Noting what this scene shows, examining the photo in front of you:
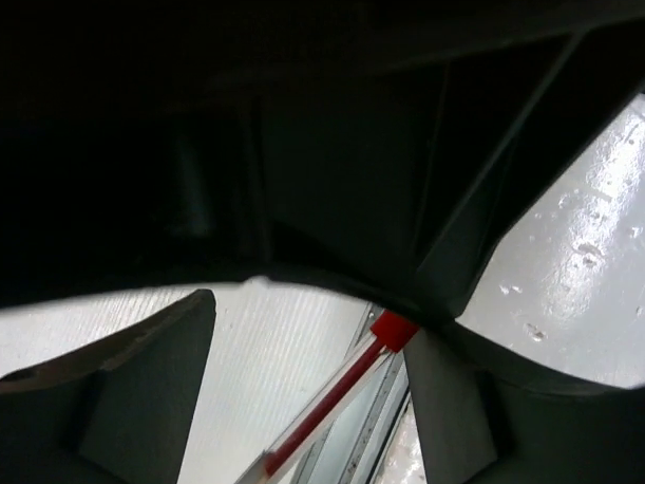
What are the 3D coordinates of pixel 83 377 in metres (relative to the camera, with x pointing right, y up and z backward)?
(-0.042, -0.024, -0.072)

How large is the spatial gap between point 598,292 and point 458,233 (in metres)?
0.27

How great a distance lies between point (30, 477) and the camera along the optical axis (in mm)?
60

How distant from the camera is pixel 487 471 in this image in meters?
0.07

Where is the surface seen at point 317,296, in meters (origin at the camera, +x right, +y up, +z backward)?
(-0.004, -0.037, -0.280)

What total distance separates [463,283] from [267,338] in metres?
0.20

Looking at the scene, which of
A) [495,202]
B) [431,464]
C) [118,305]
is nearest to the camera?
[495,202]

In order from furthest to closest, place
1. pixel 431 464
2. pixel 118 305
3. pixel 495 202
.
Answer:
pixel 118 305 > pixel 431 464 > pixel 495 202

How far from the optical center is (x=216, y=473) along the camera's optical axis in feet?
0.92

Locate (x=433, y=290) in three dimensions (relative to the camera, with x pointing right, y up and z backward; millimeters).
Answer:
(24, -10, -88)

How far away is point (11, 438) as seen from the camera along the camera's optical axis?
0.176 feet

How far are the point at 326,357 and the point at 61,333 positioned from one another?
181mm

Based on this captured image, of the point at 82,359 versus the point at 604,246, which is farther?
the point at 604,246

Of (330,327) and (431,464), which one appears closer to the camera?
(431,464)

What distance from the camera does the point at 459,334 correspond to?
10.0cm

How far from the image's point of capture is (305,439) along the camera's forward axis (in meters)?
0.11

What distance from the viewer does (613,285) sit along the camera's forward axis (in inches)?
11.21

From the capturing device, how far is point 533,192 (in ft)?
0.26

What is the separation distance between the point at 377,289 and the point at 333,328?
211 millimetres

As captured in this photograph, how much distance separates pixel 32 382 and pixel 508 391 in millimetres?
77

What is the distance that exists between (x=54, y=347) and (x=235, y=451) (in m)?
0.14

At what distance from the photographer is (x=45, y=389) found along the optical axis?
2.40 inches

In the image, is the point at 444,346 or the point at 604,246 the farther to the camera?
the point at 604,246
